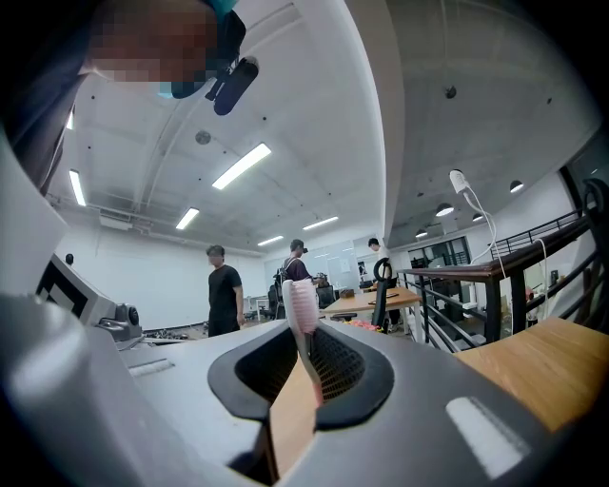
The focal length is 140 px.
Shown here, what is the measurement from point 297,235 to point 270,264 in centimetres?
168.5

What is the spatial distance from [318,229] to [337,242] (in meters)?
0.903

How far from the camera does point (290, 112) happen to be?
5.817 feet

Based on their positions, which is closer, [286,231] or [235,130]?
[235,130]

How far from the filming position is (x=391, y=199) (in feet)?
6.711

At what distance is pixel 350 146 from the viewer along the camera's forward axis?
2.518m

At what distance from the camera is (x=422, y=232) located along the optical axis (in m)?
4.679

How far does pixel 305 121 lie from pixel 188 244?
524.2cm

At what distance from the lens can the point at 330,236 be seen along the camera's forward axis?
17.218ft

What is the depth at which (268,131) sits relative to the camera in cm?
205.1

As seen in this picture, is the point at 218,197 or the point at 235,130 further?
the point at 218,197

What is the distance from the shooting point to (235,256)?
222.49 inches

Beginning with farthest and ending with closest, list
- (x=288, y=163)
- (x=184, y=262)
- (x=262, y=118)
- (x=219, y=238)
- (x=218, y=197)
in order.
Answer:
(x=219, y=238)
(x=184, y=262)
(x=218, y=197)
(x=288, y=163)
(x=262, y=118)

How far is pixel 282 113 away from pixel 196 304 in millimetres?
5679

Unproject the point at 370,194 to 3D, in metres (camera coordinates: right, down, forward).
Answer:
(2.122, -1.689, 4.297)

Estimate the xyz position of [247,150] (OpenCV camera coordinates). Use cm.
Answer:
(-108.7, -182.4, 234.6)

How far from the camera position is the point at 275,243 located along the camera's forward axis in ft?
19.752

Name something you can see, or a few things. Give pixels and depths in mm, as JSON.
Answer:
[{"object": "pink toothbrush", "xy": [301, 313], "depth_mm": 94}]
